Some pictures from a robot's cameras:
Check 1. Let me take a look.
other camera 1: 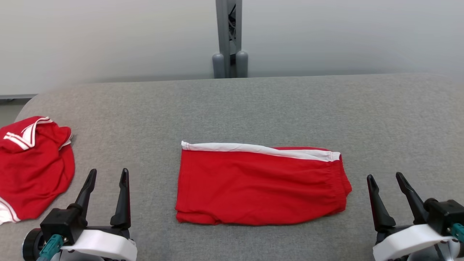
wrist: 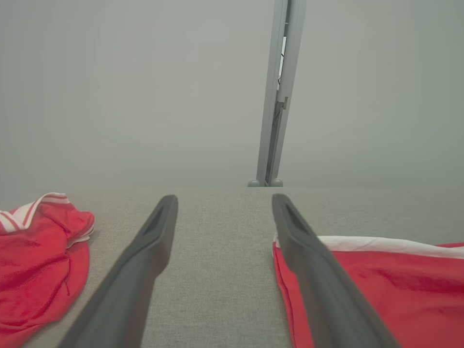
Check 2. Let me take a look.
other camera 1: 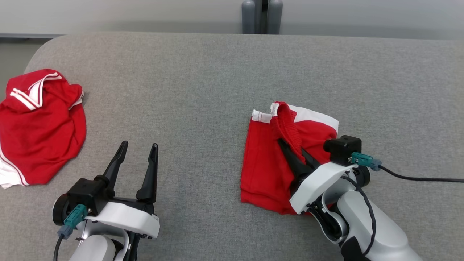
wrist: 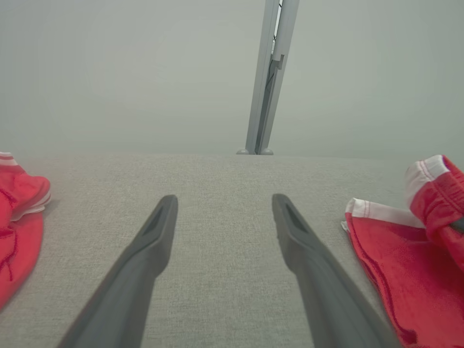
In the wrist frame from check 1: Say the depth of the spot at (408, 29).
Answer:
59.7 cm
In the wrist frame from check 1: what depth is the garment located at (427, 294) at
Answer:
24.4 cm
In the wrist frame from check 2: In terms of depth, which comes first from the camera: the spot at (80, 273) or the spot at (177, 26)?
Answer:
the spot at (80, 273)
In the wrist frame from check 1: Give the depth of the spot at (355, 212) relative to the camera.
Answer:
40.8 cm
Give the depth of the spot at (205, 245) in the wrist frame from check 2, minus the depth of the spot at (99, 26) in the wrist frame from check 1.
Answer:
-30.8 cm
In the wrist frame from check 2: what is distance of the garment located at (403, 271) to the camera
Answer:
22.0 cm
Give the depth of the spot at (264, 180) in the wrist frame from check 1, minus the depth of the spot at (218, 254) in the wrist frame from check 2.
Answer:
55.4 cm
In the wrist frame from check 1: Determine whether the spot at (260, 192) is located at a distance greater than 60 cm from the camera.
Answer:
no
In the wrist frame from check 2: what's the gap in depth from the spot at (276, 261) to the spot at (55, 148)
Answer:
42.4 cm
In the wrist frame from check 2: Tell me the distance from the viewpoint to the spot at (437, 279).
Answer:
21.3 cm
